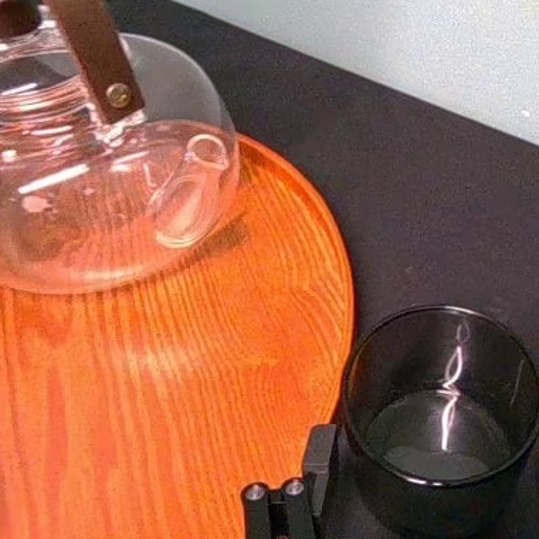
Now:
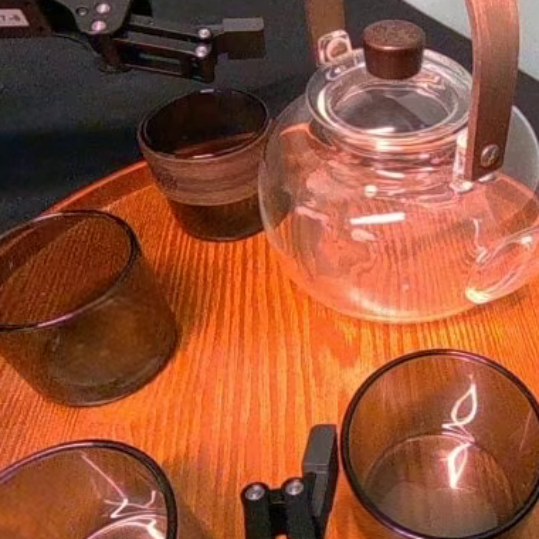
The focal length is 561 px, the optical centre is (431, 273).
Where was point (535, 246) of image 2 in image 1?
[202, 177]
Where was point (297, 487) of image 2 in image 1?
on the gripper
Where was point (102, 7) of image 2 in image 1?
out of view
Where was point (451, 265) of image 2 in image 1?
[129, 215]
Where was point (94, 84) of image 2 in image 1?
out of view
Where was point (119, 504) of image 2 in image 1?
out of view
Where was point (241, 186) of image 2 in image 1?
out of view
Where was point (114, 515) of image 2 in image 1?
out of view
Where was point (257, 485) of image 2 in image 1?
on the gripper
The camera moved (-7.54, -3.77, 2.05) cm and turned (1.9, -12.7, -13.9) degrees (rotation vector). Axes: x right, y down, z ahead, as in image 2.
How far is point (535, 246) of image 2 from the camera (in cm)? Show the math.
Match in image 1: (202, 177)
Lens distortion: small
With the camera's turn undone = (202, 177) rotated by (-1.9, 12.7, 13.9) degrees = (362, 166)
Parallax in x = 362 − 535 = -173 px
Pixels from centre = 362 − 431 = -69 px
Depth = (focal length × move right − pixels from centre × move ahead) / parallax = (561 × (-7.54) − (-69) × 2.05) / (-173) = (-4229.94 − (-141.45)) / (-173) = -4088.49 / (-173) = 23.6 cm
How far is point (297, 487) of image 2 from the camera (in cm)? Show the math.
Match in image 1: it moves with the camera, so can't triangulate
Depth by eye ≈ 15.1 cm
